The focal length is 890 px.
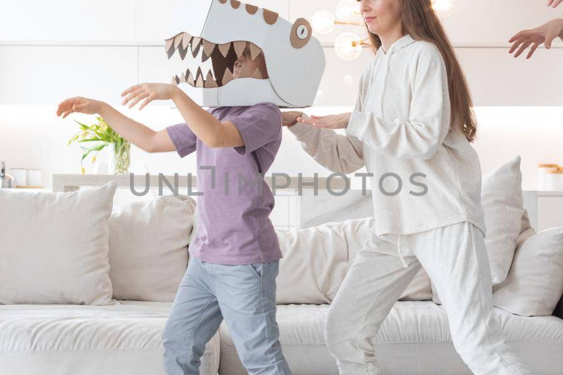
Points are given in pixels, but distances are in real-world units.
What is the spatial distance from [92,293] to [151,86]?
1.27m

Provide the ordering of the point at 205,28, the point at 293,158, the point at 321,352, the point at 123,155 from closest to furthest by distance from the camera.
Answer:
the point at 205,28 < the point at 321,352 < the point at 123,155 < the point at 293,158

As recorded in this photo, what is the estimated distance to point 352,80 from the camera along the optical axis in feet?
20.3

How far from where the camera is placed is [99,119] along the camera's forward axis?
19.8 feet

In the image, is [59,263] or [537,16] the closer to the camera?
[59,263]

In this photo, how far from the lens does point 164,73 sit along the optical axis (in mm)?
6271

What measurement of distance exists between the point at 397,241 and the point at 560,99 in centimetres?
438

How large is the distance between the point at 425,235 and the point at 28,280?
4.97 ft

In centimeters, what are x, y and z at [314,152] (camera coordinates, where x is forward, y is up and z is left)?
(233, 9, -9)

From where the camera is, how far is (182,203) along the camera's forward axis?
3.40 meters

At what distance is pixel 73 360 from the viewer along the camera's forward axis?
2406 millimetres

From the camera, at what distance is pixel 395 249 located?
229 centimetres

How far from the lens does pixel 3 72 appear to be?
6233mm

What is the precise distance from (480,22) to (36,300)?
13.6 ft

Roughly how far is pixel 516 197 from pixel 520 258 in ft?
0.77

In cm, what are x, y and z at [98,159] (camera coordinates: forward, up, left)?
(621, 20, 128)

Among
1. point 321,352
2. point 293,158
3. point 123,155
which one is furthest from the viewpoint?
point 293,158

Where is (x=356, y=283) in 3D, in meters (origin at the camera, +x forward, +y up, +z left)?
(2.32, -0.25, -0.19)

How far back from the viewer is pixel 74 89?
20.5ft

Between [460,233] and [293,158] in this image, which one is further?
[293,158]

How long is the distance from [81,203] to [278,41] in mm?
1257

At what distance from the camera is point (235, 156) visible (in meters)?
2.18

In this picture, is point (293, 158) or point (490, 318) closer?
point (490, 318)
